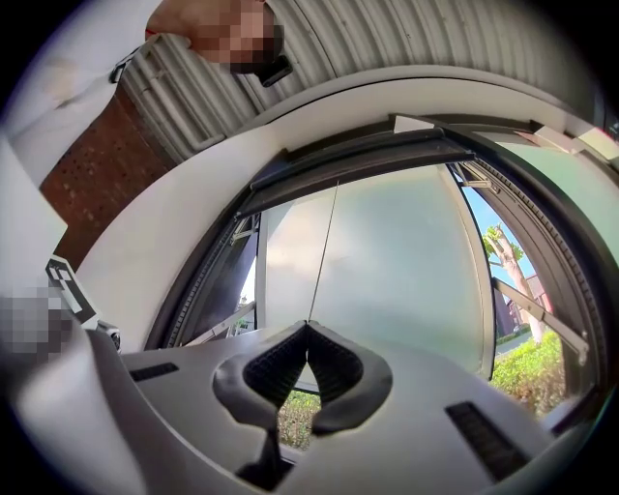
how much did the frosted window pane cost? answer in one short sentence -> i can't tell what it cost from a photo.
Figure out whether the spot at <361, 267> or the spot at <352, 118> is nearer the camera. -> spot at <361, 267>
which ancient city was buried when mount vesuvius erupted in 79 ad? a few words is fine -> pompeii, along with herculaneum
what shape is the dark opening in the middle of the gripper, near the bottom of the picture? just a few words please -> roughly a diamond
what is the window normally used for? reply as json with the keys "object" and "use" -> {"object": "window", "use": "letting in light and fresh air"}
